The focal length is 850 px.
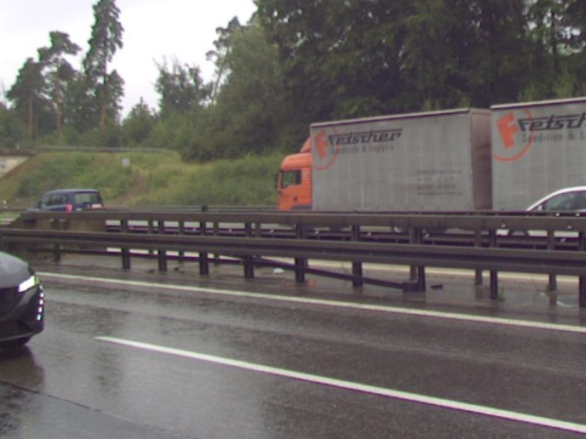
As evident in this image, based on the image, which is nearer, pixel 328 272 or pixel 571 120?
pixel 328 272

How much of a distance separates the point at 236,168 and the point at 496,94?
58.8ft

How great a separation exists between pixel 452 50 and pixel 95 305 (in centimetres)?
4480

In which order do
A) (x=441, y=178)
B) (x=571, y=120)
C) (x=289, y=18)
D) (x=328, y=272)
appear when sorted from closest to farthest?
(x=328, y=272)
(x=571, y=120)
(x=441, y=178)
(x=289, y=18)

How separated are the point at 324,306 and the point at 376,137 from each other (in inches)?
713

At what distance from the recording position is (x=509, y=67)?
4987 centimetres

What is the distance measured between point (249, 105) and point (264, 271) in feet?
193

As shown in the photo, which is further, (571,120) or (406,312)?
(571,120)

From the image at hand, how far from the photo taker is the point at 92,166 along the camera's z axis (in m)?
78.9

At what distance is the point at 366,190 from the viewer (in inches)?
1154

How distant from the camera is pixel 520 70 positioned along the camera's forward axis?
49922mm

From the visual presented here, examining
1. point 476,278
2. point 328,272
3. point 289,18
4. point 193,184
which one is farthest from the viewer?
point 289,18

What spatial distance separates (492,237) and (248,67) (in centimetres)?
6172

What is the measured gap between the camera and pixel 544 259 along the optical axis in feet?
35.7

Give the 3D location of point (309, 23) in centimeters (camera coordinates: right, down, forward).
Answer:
(132, -1400, 6203)

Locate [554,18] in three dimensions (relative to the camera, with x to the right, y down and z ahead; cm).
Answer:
(1714, -1281, 5386)

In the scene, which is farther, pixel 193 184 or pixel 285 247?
pixel 193 184

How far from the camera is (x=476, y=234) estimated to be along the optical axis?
13.7 metres

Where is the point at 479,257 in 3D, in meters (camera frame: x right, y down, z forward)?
(2.59, 0.50, 11.52)

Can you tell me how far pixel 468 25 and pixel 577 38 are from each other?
969 centimetres

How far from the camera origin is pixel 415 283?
12.8 meters

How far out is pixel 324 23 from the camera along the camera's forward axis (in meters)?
59.3

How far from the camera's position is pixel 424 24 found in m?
50.5
